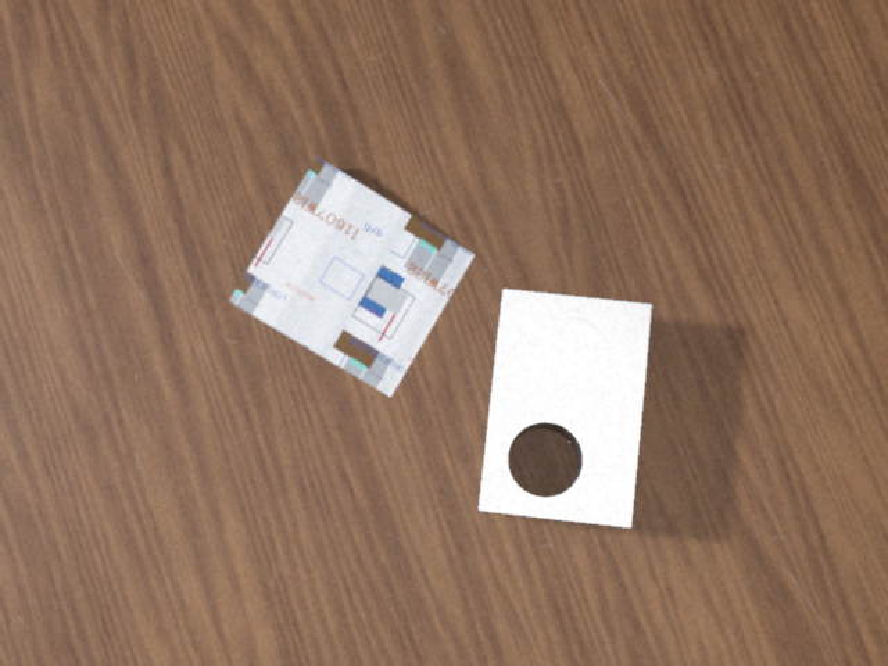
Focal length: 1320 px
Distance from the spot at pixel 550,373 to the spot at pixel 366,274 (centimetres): 9.3
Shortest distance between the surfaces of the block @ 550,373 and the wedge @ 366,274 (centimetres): 2.1
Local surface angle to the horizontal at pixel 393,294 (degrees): 15
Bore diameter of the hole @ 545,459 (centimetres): 2.9
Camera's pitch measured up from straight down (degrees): 8
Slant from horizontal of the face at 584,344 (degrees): 0
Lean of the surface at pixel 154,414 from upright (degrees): 90
